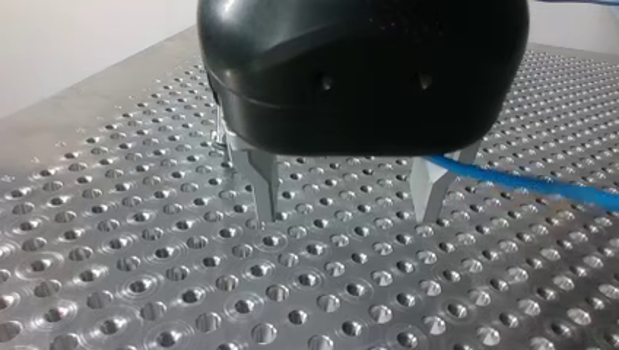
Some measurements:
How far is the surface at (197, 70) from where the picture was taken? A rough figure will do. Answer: The camera is 0.38 meters from the surface at (197, 70).
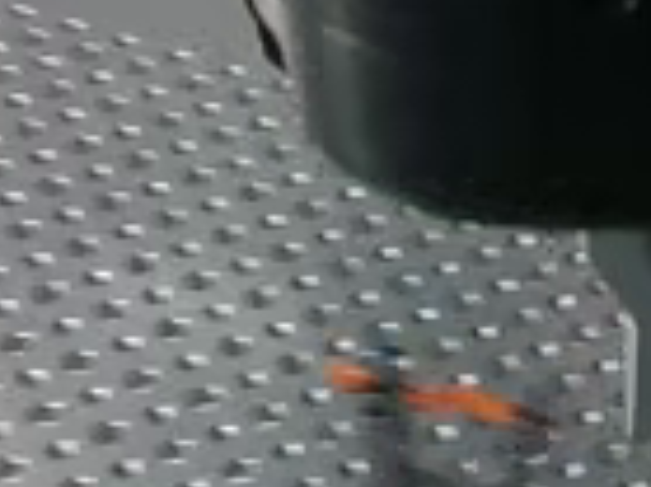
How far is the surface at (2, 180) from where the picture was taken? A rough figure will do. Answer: The camera is 0.49 meters from the surface at (2, 180).
